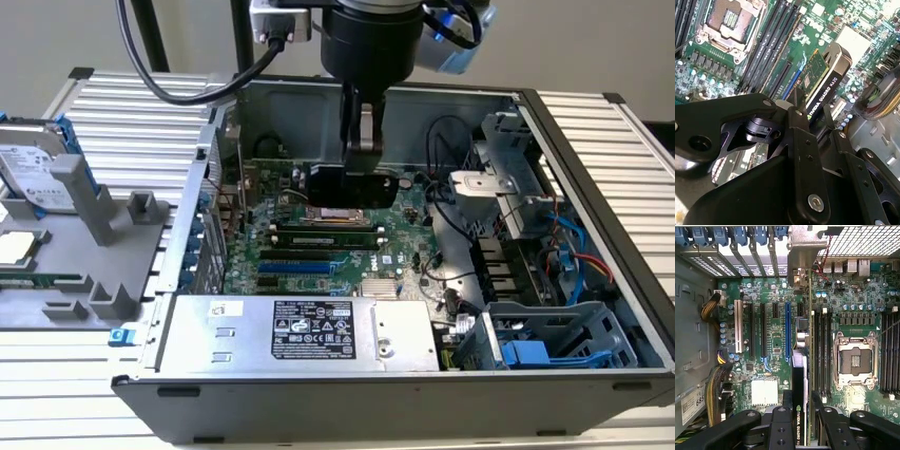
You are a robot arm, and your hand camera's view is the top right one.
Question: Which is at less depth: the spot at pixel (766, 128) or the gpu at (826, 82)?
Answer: That's the spot at pixel (766, 128).

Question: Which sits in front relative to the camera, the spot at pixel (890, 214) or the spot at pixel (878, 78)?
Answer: Looks like the spot at pixel (890, 214).

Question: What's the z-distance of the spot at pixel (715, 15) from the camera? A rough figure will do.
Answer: Its depth is about 27 centimetres.

